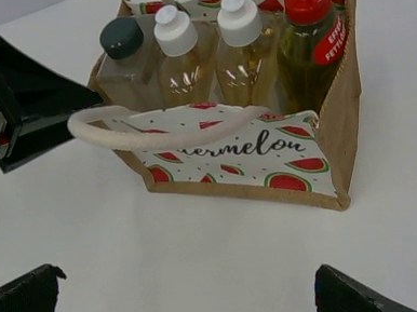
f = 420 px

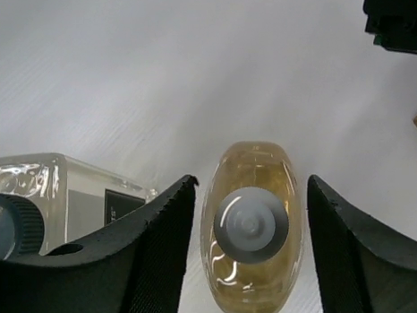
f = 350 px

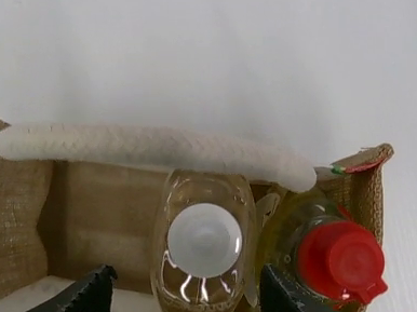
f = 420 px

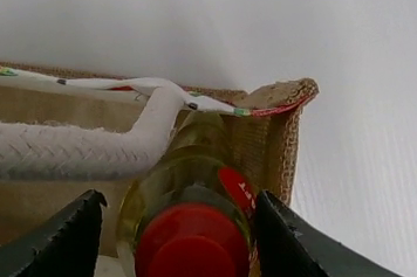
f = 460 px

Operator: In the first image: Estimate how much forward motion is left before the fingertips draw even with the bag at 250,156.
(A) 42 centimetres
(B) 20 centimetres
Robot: (B) 20 centimetres
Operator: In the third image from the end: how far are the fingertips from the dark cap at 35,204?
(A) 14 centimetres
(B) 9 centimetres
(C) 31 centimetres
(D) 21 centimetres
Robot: (B) 9 centimetres
